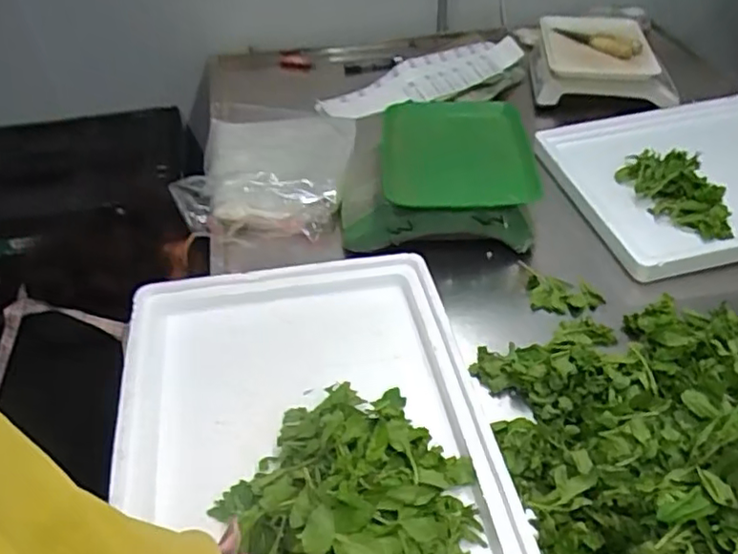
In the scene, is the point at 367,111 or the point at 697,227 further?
the point at 367,111

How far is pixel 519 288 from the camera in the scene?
34.81 inches

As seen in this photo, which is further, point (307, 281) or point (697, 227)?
point (697, 227)

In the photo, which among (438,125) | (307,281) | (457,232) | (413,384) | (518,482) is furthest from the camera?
(438,125)

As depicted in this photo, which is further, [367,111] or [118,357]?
[367,111]

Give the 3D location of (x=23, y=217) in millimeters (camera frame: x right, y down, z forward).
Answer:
(-617, -105, 1177)

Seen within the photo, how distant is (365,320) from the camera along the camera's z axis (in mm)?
782

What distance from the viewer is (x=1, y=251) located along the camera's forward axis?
116.6 centimetres

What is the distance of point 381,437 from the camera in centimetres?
56.4

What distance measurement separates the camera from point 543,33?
138.6 cm

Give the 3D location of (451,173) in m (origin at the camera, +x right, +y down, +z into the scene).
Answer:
(0.150, -0.188, 1.141)

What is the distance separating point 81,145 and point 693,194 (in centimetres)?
109.7

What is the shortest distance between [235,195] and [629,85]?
78.9cm

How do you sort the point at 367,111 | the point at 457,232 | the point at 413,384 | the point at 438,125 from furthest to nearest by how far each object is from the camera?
the point at 367,111
the point at 438,125
the point at 457,232
the point at 413,384

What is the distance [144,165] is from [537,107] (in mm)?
790

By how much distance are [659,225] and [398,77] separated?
60.8 centimetres

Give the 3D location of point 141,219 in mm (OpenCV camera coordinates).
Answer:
(-362, -91, 1040)

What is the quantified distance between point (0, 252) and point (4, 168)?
8.62 inches

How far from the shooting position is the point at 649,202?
0.98 metres

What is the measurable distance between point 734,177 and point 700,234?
1.015ft

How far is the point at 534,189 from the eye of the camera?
1.12 metres

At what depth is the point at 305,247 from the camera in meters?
0.95

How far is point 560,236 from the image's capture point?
2.942ft
